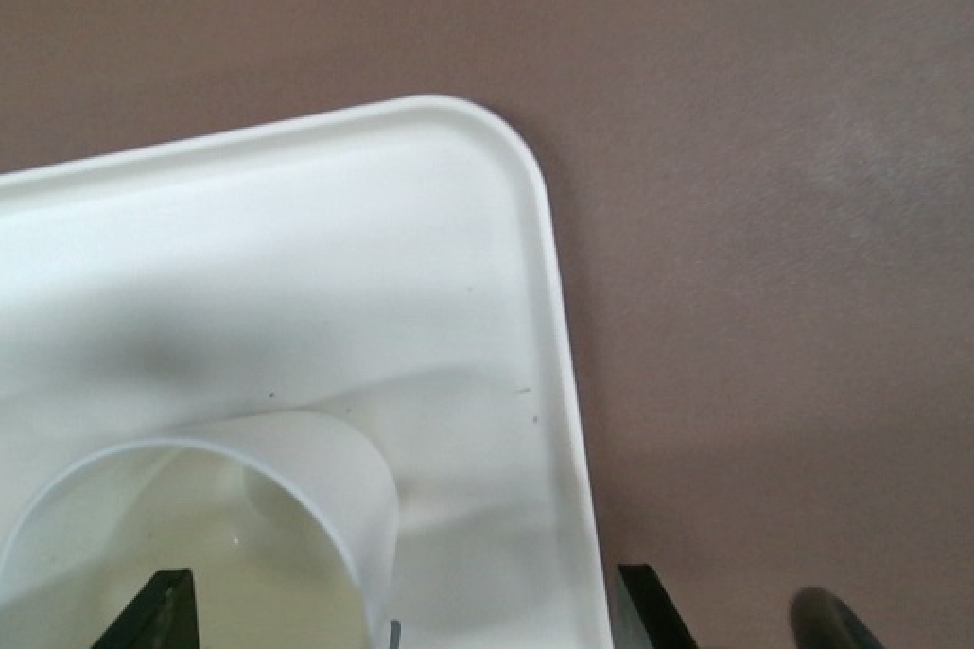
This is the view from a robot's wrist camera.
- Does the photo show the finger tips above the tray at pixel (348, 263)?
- No.
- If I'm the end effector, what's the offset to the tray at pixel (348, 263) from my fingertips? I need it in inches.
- Approximately 0.7 inches left, 2.7 inches up and 2.3 inches forward.
